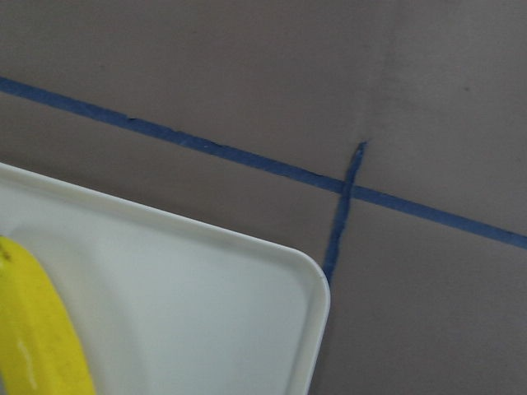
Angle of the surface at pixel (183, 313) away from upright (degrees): 90°
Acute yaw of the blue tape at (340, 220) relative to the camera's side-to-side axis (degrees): 74°
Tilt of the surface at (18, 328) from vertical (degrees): 88°
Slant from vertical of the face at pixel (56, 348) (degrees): 38°
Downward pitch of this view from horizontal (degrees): 77°
